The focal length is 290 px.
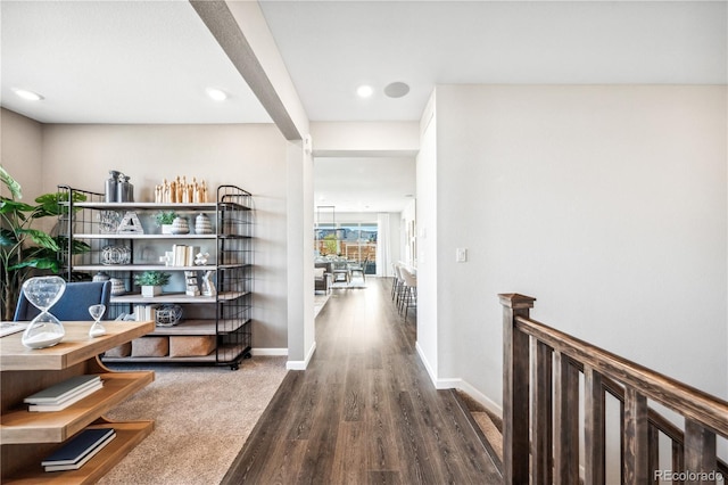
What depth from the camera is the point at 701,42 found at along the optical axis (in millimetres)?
2105

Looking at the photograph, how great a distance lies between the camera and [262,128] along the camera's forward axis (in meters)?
3.35

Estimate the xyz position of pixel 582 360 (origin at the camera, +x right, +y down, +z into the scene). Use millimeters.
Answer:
(730, 392, 976)

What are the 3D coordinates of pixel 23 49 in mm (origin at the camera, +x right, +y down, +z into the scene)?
(-2426, -1373, 2086)

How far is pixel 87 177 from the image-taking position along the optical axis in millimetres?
3273

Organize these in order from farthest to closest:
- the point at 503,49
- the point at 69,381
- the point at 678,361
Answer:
the point at 678,361
the point at 503,49
the point at 69,381

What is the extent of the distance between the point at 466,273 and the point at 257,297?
2.28 m

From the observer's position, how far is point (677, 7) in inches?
71.1

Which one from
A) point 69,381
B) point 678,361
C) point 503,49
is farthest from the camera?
point 678,361

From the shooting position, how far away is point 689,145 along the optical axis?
8.45ft

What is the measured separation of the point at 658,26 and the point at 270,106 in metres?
2.71

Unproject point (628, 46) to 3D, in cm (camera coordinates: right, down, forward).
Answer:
(191, -142, 212)

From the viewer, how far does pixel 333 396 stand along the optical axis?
2.37 m

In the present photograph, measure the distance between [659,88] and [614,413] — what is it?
286 cm

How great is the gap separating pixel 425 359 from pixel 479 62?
2672mm

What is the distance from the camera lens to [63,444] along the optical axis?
168 cm

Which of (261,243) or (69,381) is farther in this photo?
(261,243)

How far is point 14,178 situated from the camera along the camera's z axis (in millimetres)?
3008

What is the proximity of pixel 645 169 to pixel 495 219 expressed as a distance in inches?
55.2

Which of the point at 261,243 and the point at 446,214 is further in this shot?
the point at 261,243

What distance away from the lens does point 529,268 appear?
254 centimetres

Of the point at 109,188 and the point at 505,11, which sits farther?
the point at 109,188

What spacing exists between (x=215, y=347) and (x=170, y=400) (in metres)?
0.69
